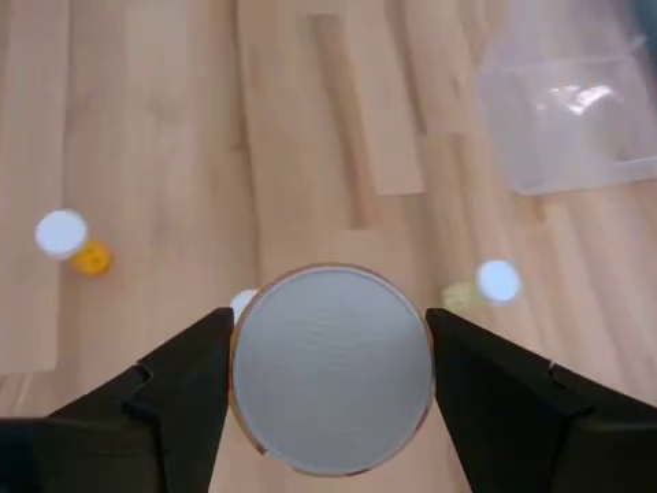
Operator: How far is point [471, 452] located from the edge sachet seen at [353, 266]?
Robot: edge sachet not visible
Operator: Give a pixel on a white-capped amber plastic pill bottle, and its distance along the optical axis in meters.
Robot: [329, 369], 0.098 m
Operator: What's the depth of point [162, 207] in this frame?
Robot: 0.318 m
